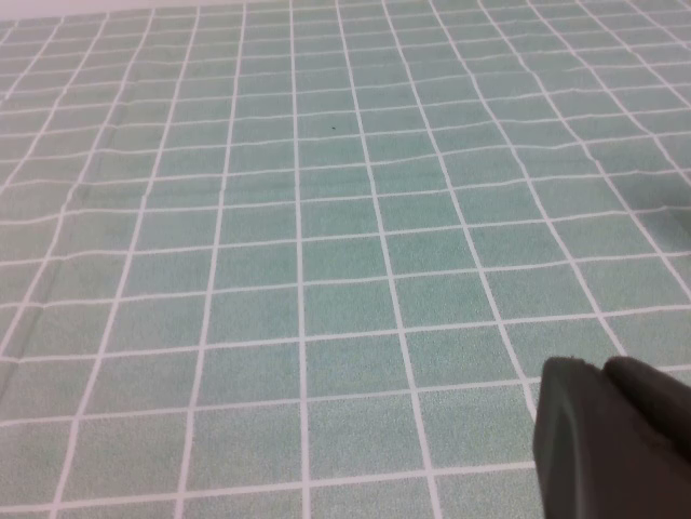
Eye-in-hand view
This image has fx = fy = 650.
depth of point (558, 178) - 0.433 meters
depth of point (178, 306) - 0.353 meters
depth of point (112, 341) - 0.336 meters
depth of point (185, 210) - 0.422 meters
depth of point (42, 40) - 0.676 meters
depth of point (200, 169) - 0.459 meters
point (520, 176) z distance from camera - 0.436 meters
